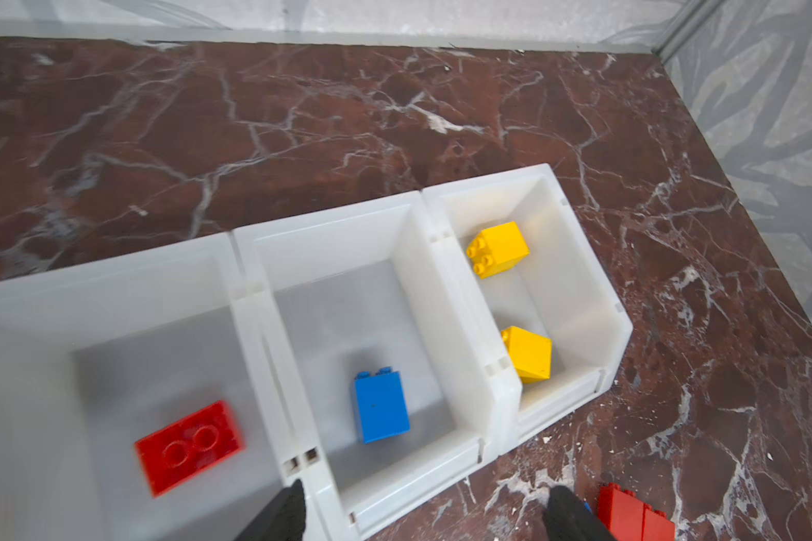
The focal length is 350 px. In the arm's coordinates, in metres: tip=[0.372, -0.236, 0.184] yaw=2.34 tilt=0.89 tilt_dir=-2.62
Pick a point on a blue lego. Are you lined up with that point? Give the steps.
Blue lego: at (381, 407)
Where the gripper would land if lowered straight down: (355, 476)
Gap right in the image ≈ 0.010 m
Gap up in the image ≈ 0.040 m
Image right, in the arm's axes = (cos(yaw), sin(yaw)) = (cos(2.34), sin(2.34)) = (-0.696, 0.718)
Image up, in the arm's axes = (-sin(yaw), cos(yaw)) = (-0.718, -0.696)
Move = gap right × image right + gap up × image up = 0.010 × (-0.696, 0.718) + 0.040 × (-0.718, -0.696) = (-0.036, -0.021) m
Goal = tip + move = (0.372, -0.236) + (-0.036, -0.021) = (0.336, -0.257) m
Distance to move = √((-0.036)² + (-0.021)²) = 0.042 m
Lined up (within 0.02 m)? 0.042 ≥ 0.02, so no
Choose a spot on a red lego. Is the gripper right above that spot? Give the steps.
Red lego: at (188, 447)
Where the gripper would land if lowered straight down: (355, 476)
Gap right in the image ≈ -0.101 m
Gap up in the image ≈ 0.017 m
Image right, in the arm's axes = (cos(yaw), sin(yaw)) = (cos(2.34), sin(2.34)) = (-0.696, 0.718)
Image up, in the arm's axes = (-sin(yaw), cos(yaw)) = (-0.718, -0.696)
Move = gap right × image right + gap up × image up = -0.101 × (-0.696, 0.718) + 0.017 × (-0.718, -0.696) = (0.058, -0.084) m
Goal = tip + move = (0.372, -0.236) + (0.058, -0.084) = (0.430, -0.320) m
Distance to move = √(0.058² + (-0.084)²) = 0.102 m
Lined up (within 0.02 m)? 0.102 ≥ 0.02, so no
